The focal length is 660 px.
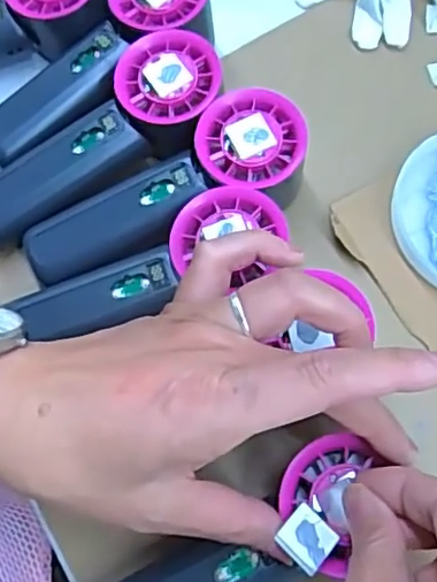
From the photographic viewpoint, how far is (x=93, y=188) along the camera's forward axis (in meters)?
0.355

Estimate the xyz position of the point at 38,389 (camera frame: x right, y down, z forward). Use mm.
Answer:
(-65, 35, 247)

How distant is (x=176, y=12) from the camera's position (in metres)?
0.367

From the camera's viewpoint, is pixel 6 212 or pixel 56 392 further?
pixel 6 212

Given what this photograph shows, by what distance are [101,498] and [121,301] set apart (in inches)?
4.42

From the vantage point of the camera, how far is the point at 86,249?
0.345 m

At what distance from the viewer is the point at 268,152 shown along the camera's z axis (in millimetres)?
334

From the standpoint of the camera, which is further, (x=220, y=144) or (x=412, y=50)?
(x=412, y=50)

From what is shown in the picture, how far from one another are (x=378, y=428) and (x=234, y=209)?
0.412ft

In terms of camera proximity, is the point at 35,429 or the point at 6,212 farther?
the point at 6,212

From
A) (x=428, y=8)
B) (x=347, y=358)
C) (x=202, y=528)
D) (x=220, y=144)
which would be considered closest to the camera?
(x=347, y=358)

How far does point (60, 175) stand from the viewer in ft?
1.176

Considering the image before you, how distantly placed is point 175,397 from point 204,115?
6.64 inches

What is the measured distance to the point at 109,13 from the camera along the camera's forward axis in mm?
377

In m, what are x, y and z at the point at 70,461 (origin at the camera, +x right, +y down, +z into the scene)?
(-0.051, 0.059, 0.238)

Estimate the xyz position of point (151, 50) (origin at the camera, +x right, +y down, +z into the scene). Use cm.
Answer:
(-3.7, -13.1, 35.7)

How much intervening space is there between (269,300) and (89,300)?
0.117 metres

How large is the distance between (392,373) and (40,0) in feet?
0.946

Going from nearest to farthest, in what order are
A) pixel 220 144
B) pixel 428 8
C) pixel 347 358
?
pixel 347 358
pixel 220 144
pixel 428 8

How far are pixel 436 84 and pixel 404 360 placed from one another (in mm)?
241

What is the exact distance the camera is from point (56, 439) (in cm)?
24.0

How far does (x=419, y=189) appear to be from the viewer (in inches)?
14.69

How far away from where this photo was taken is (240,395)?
231 mm
